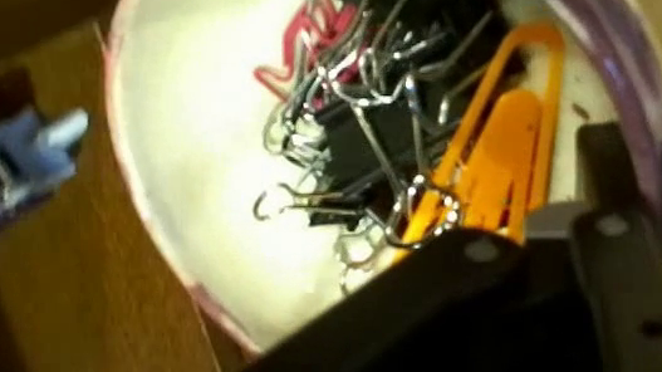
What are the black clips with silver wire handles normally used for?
They are used to hold sheets of paper together.
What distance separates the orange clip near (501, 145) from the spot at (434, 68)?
0.8 inches
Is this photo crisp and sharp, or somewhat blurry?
Somewhat blurry
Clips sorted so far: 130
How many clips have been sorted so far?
130 clips
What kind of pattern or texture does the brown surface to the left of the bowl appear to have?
Wood grain
